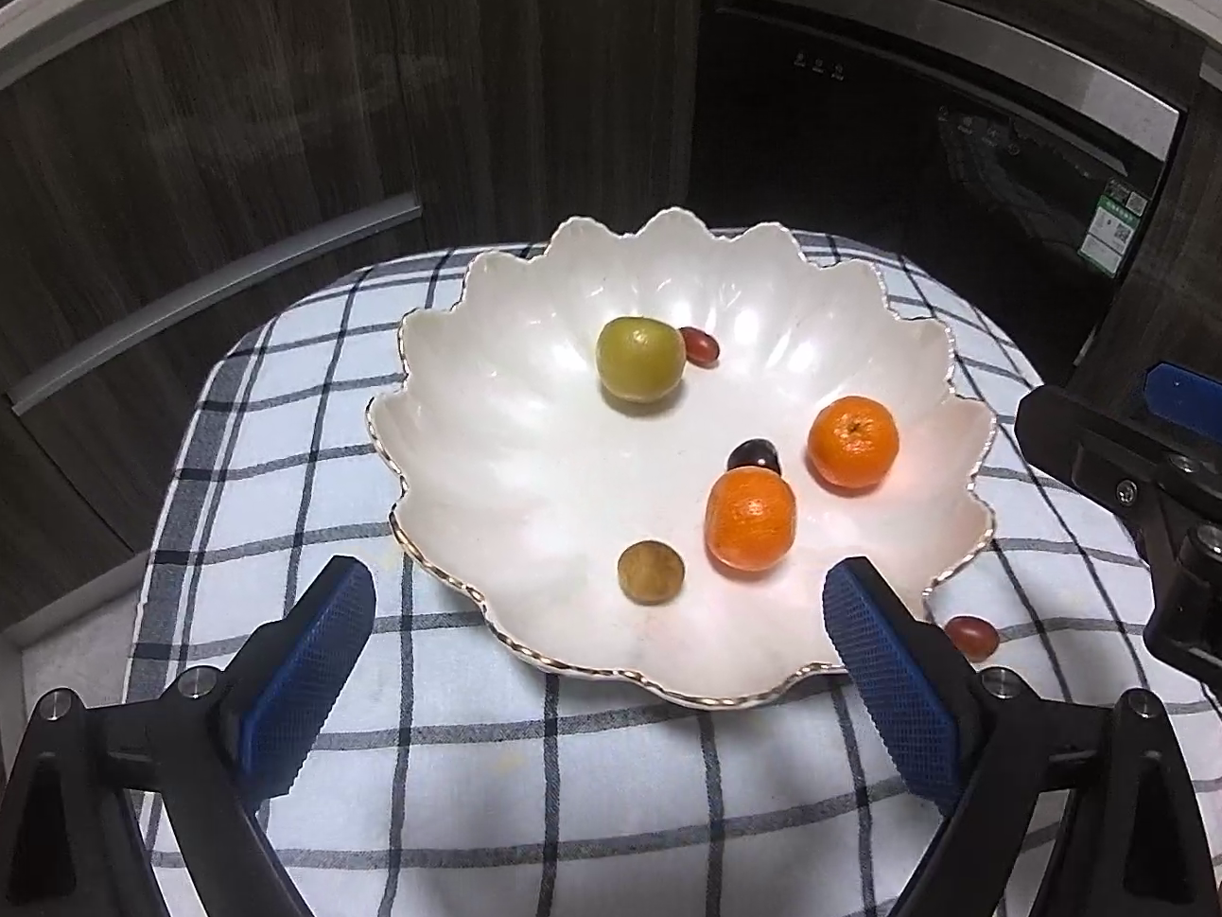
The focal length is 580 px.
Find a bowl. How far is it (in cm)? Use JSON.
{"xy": [529, 481], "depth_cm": 28.4}
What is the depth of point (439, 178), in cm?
64.4
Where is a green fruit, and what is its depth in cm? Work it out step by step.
Position in the image: (639, 357)
Endpoints: (597, 360), (685, 360)
Span in pixels = 685 - 597 = 88 px
Real span ≈ 4.5 cm
Depth = focal length · real span / span in pixels = 580 · 4.5 / 88 = 29.7 cm
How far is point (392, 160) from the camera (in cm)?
59.4
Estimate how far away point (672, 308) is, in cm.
35.1
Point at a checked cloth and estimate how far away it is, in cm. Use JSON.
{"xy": [481, 818], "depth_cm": 17.6}
